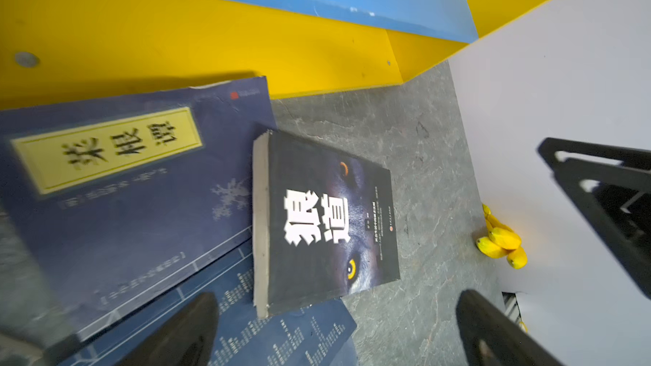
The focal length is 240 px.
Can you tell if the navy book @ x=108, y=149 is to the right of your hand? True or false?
False.
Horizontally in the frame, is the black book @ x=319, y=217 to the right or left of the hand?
Left.
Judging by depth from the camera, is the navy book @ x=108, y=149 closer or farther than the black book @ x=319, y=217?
Closer.
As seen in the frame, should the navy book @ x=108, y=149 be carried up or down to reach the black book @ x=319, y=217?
Down.
